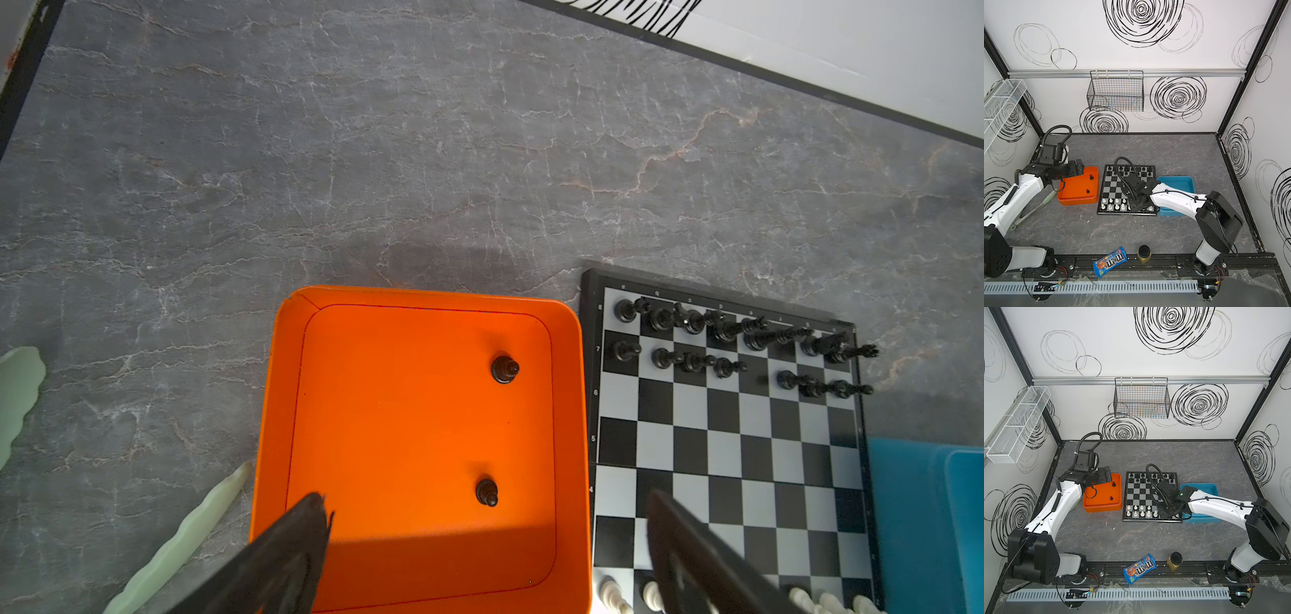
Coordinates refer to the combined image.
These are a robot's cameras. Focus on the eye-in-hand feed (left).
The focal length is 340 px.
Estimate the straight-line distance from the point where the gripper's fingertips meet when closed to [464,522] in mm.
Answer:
169

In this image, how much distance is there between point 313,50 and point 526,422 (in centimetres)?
33.0

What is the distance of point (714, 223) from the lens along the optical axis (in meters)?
0.339

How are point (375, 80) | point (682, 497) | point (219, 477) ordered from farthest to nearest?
1. point (375, 80)
2. point (682, 497)
3. point (219, 477)

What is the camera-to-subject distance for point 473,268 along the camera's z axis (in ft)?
0.915

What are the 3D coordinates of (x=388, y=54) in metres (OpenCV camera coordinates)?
(-0.087, -0.208, 0.297)

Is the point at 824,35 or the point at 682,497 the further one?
the point at 824,35

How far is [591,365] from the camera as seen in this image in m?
0.268

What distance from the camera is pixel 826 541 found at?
284 millimetres

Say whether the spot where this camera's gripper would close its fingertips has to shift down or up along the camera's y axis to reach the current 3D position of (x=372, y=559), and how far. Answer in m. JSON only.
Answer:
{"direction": "down", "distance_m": 0.100}

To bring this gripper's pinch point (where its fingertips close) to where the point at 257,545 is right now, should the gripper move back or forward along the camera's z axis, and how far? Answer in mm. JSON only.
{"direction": "back", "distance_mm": 22}

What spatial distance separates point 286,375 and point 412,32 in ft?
0.954

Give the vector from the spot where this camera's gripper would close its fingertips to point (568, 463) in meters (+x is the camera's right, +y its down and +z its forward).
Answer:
(0.054, 0.045, 0.139)

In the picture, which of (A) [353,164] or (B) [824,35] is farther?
(B) [824,35]

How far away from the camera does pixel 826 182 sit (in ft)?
1.256

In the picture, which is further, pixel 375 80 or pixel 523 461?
pixel 375 80

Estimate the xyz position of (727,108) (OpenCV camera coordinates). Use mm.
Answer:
(257, -206, 371)

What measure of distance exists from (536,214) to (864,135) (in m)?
0.435

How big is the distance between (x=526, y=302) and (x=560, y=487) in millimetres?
128

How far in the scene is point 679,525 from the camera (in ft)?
0.259

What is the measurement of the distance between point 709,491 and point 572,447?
0.132 m

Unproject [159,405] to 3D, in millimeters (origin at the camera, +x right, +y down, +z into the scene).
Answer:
(-209, 55, 219)

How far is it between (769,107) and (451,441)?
47.5 centimetres

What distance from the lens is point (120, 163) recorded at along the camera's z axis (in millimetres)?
239

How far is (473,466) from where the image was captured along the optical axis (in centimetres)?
24.8

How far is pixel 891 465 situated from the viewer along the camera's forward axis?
0.976 ft

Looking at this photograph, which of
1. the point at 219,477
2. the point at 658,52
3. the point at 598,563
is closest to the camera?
the point at 219,477
